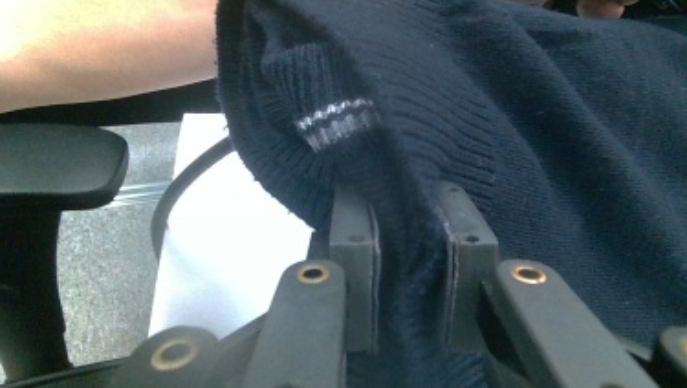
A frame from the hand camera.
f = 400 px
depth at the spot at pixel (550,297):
2.5 inches
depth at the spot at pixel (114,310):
39.7 inches
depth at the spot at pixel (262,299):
11.1 inches
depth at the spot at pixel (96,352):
36.8 inches
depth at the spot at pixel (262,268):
11.8 inches
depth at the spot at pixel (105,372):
16.5 inches
